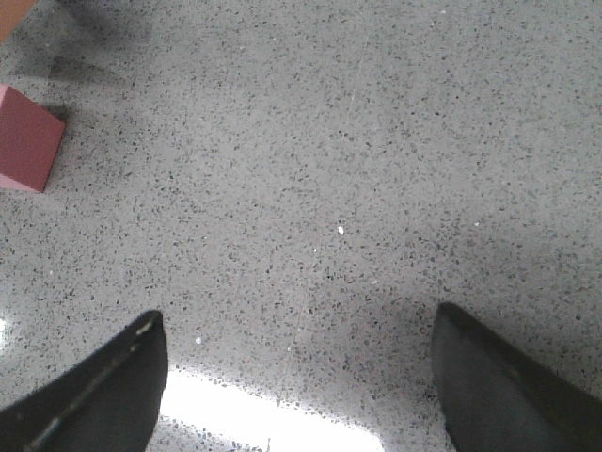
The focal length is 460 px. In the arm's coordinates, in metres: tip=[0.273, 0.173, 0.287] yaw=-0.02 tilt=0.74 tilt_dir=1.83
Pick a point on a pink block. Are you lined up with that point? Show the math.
Pink block: pixel (30, 131)
Going straight down, the gripper lands at: (382, 365)
Gap right in the image: about -0.234 m
Gap up in the image: about 0.166 m
Image right, in the arm's axes = (cos(yaw), sin(yaw)) = (cos(-0.02), sin(-0.02)) = (1.000, -0.020)
Image up, in the arm's axes = (-sin(yaw), cos(yaw)) = (0.020, 1.000)
Move = gap right * image right + gap up * image up = -0.234 * (1.000, -0.020) + 0.166 * (0.020, 1.000) = (-0.231, 0.171) m
Target = tip + move = (0.273, 0.173) + (-0.231, 0.171) = (0.042, 0.344) m
Distance to move = sqrt((-0.231)^2 + 0.171^2) = 0.287 m
Lined up (within 0.02 m)? 0.287 >= 0.02, so no
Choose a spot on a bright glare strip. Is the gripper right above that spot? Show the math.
Bright glare strip: pixel (220, 409)
Going straight down, the gripper lands at: (382, 365)
Gap right in the image: about -0.100 m
Gap up in the image: about -0.023 m
Image right, in the arm's axes = (cos(yaw), sin(yaw)) = (cos(-0.02), sin(-0.02)) = (1.000, -0.020)
Image up, in the arm's axes = (-sin(yaw), cos(yaw)) = (0.020, 1.000)
Move = gap right * image right + gap up * image up = -0.100 * (1.000, -0.020) + (-0.023) * (0.020, 1.000) = (-0.100, -0.021) m
Target = tip + move = (0.273, 0.173) + (-0.100, -0.021) = (0.173, 0.152) m
Distance to move = sqrt((-0.100)^2 + (-0.021)^2) = 0.102 m
Lined up (within 0.02 m)? 0.102 >= 0.02, so no
